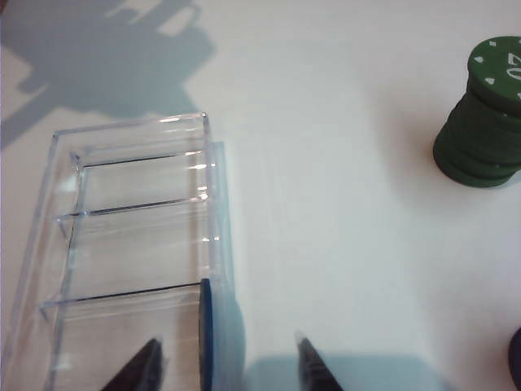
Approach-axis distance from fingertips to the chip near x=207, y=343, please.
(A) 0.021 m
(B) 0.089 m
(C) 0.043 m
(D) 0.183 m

(A) 0.021 m

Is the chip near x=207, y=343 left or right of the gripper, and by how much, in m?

0.011 m left

